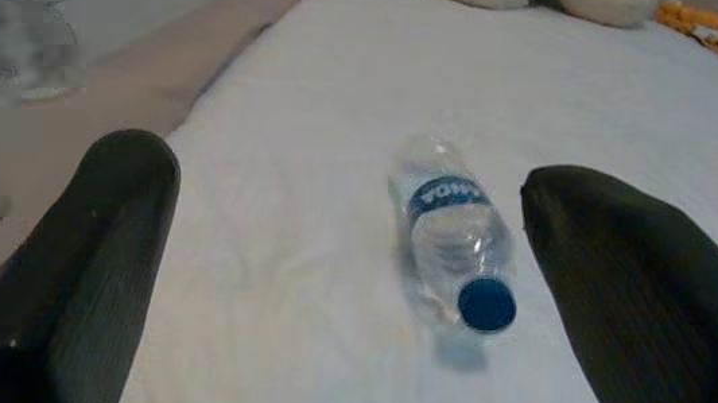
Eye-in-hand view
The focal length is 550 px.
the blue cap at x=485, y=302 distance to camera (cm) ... 30
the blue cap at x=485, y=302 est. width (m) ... 0.03
